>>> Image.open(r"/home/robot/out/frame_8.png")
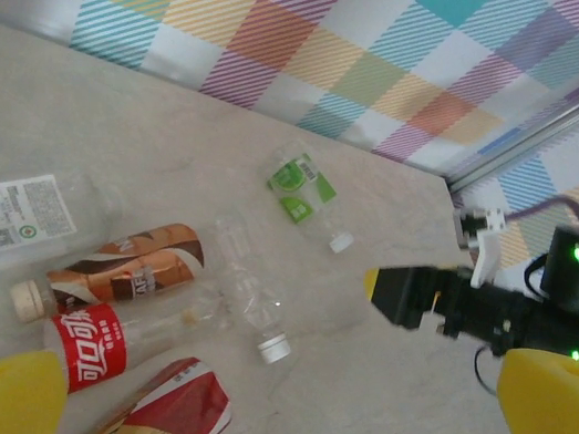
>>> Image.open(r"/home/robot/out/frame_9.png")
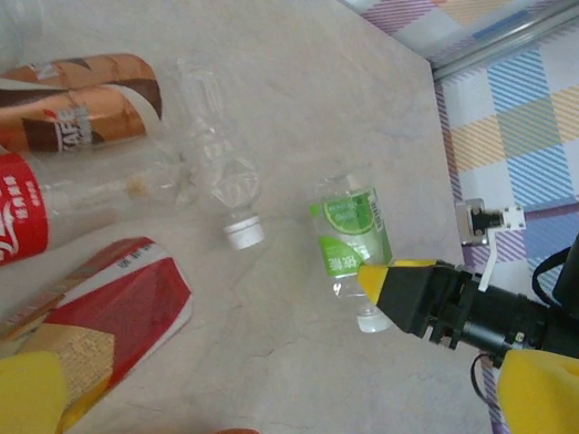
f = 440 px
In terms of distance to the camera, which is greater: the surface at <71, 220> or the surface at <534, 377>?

surface at <71, 220>

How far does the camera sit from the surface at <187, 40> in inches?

16.1

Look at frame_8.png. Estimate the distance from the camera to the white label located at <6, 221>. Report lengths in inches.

13.5

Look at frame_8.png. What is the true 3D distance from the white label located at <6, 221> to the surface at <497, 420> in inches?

27.6

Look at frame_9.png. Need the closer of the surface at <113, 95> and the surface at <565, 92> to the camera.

surface at <113, 95>

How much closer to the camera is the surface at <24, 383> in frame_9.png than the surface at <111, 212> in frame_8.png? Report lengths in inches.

13.2

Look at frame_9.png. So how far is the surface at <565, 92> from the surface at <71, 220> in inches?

30.2

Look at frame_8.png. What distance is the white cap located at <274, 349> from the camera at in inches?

17.5

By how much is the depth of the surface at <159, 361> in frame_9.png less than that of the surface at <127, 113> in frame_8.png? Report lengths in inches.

7.8

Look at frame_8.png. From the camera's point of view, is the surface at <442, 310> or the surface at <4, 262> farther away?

surface at <442, 310>

